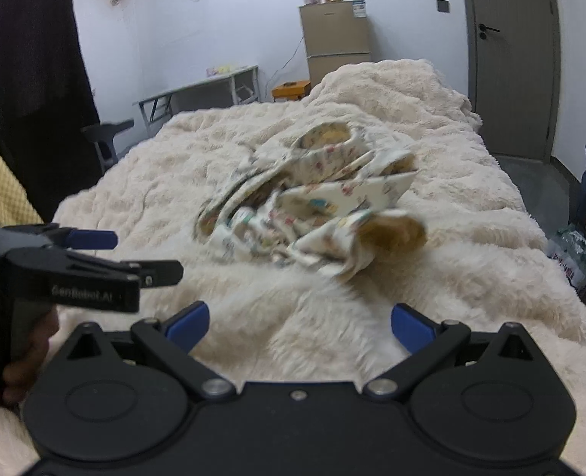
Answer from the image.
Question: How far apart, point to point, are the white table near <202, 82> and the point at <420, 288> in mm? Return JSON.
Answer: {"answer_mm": 1952}

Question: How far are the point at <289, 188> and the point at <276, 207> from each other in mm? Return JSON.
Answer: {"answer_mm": 27}

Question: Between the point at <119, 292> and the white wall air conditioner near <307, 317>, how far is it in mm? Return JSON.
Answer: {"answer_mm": null}

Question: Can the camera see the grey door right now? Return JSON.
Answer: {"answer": true}

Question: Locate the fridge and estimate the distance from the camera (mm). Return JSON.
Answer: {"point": [337, 43], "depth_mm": 1289}

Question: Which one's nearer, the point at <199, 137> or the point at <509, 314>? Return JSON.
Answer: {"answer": "point at <509, 314>"}

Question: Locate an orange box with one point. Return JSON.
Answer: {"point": [290, 89]}

